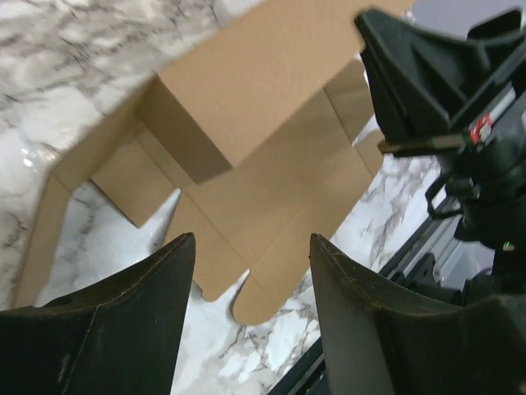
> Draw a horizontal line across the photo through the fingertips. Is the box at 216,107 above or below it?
The box at 216,107 appears above the fingertips in the photo.
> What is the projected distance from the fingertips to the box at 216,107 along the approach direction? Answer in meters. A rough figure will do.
Still 0.04 meters.
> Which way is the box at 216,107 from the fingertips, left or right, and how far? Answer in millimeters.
14 millimeters to the left, approximately.
